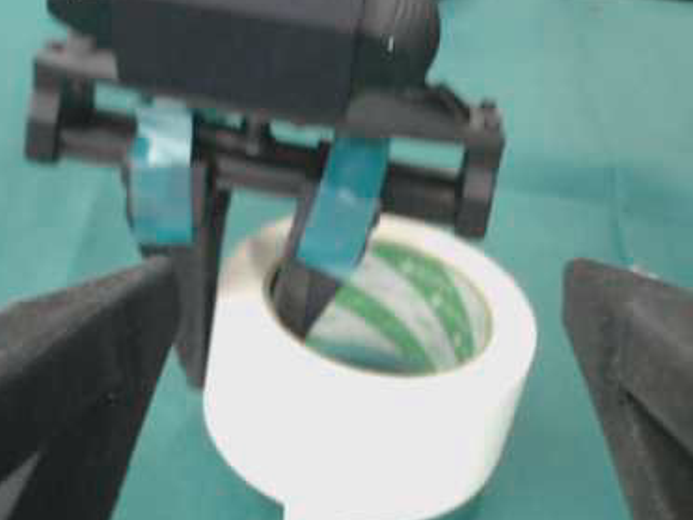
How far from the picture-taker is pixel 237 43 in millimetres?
295

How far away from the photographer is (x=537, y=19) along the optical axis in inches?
28.90

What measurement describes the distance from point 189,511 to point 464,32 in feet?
1.27

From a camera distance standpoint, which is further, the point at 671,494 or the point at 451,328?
the point at 451,328

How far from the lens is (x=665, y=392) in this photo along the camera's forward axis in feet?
0.38

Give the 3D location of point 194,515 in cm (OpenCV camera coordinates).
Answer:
(-5.2, 8.7, 41.5)

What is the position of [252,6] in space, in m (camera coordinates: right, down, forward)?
(-0.022, -0.060, 0.289)

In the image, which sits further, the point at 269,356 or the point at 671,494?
the point at 269,356

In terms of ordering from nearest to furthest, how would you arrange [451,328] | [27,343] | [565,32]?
[27,343] → [451,328] → [565,32]

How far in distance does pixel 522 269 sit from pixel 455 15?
0.24 m

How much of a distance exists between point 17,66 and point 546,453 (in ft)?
1.16

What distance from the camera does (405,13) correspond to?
30.0 cm

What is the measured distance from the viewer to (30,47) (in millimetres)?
653

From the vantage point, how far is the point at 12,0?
0.69 m

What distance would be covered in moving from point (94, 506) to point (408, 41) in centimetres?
18.4

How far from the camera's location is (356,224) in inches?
13.30

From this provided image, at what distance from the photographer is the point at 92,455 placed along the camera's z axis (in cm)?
14.0

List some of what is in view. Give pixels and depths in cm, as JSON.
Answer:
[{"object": "duct tape", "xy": [367, 405], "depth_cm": 33.8}]
